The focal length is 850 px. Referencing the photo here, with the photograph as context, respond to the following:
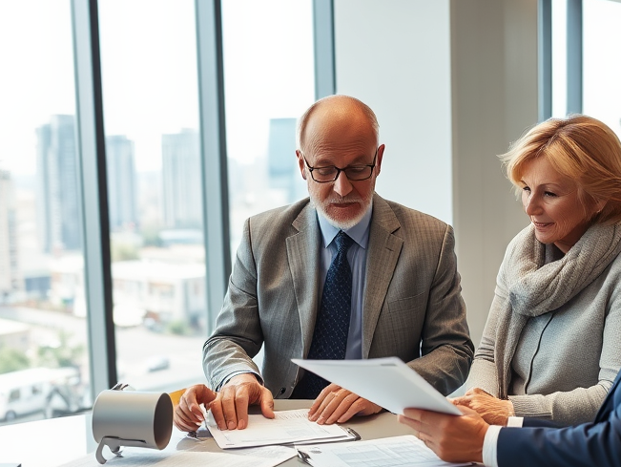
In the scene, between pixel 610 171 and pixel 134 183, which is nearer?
pixel 610 171

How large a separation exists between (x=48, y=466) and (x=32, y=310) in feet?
8.76

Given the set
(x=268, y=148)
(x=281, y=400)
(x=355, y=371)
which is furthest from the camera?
(x=268, y=148)

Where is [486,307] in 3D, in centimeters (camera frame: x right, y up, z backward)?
(101, -42, -484)

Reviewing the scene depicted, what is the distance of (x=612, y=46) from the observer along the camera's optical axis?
15.9 feet

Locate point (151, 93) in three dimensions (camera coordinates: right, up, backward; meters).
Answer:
(-0.83, 0.73, -4.52)

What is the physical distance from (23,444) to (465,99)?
3.41 m

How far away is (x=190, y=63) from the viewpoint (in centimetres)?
468

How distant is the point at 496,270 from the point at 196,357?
1794 millimetres

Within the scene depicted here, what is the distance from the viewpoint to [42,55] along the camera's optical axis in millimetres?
4126

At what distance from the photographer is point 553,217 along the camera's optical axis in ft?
7.05

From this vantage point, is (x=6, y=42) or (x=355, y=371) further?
(x=6, y=42)

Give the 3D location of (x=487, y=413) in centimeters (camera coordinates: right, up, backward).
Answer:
(38, -39, -181)

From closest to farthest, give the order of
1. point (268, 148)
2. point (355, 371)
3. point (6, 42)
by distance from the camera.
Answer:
point (355, 371), point (6, 42), point (268, 148)

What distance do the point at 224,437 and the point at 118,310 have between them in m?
2.79

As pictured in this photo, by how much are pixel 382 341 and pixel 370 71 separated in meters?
2.90

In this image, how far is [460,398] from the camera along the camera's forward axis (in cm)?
191

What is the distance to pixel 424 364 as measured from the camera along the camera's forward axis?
7.26 feet

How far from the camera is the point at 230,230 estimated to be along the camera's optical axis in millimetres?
4758

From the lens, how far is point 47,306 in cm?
417

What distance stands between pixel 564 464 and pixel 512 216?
12.0 ft

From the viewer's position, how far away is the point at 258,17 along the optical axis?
16.2 ft

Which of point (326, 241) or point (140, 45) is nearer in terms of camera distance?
point (326, 241)
